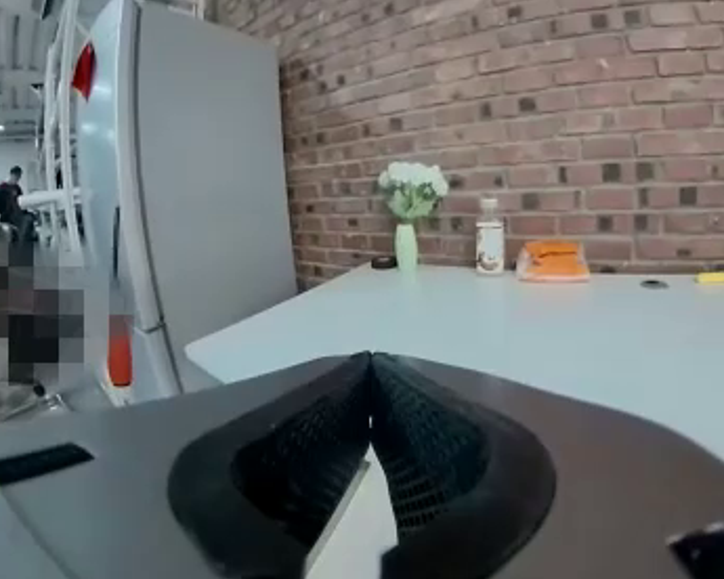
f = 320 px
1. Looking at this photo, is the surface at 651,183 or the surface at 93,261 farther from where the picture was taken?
the surface at 93,261
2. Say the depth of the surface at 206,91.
about 69.8 centimetres
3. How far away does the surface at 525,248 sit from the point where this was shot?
about 67.3 centimetres
